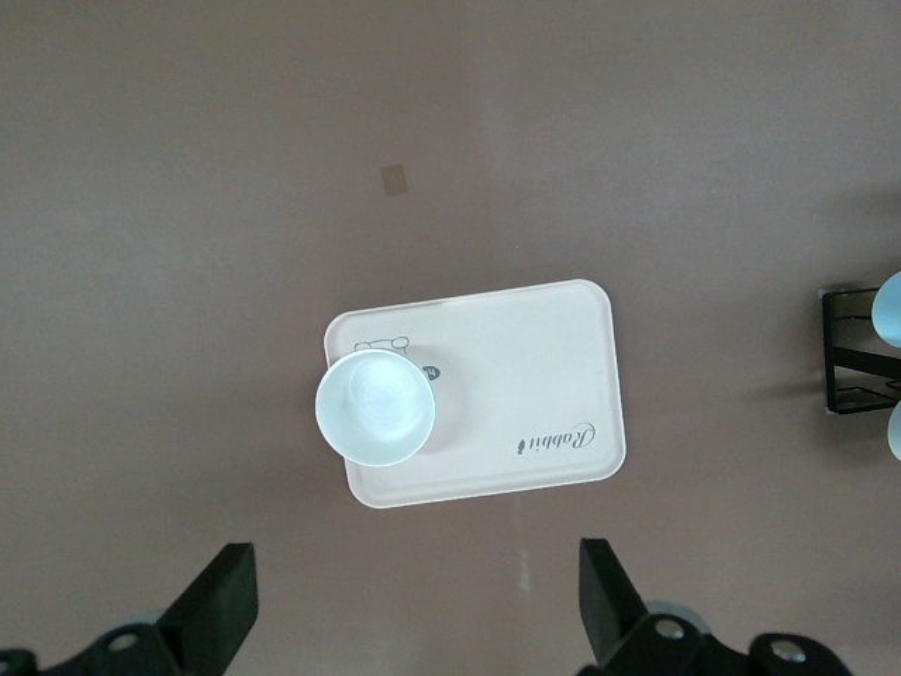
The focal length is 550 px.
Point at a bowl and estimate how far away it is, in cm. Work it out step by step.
Position in the image: (375, 409)
Edge pixels: (316, 408), (434, 408)
Apparent size = 434 - 316 = 118 px
Real size ≈ 11.9 cm
Distance from the camera = focal length * real size / apparent size = 550 * 11.9 / 118 = 55.5 cm
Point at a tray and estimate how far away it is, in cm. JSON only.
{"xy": [535, 380], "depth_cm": 58.8}
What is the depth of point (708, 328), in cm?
57.8
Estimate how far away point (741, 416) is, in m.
0.589
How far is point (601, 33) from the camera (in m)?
0.543
